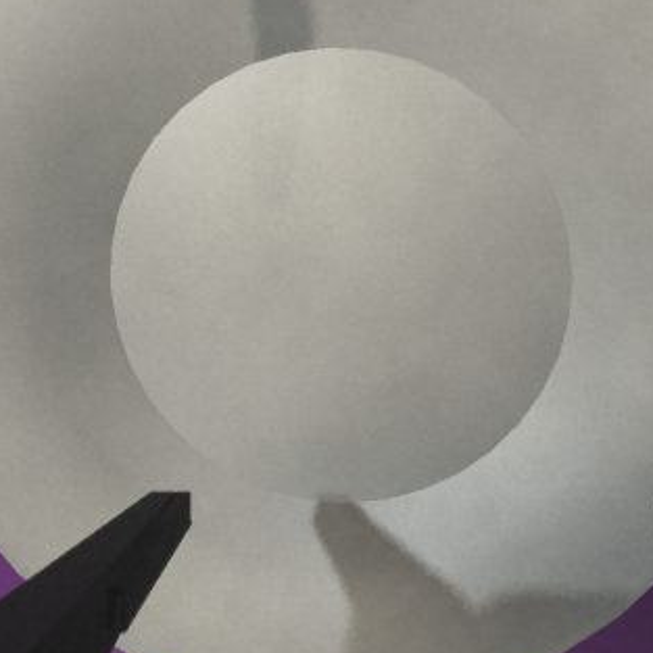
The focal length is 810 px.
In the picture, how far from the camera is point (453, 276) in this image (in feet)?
0.580

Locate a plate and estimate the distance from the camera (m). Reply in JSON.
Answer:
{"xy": [341, 259], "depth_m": 0.179}

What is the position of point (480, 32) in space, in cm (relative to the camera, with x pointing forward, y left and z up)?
(15.8, -3.2, 6.0)

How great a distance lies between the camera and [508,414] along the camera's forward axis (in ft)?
0.602

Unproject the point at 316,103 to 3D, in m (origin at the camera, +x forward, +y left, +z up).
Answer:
(0.171, 0.002, 0.048)

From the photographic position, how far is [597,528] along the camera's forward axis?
176mm

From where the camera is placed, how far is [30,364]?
18.6cm

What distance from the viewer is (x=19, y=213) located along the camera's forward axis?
0.178 metres

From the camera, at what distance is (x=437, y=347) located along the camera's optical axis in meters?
0.181

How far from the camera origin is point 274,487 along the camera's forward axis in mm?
195

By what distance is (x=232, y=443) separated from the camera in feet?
0.635

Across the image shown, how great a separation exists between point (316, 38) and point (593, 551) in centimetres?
12.5
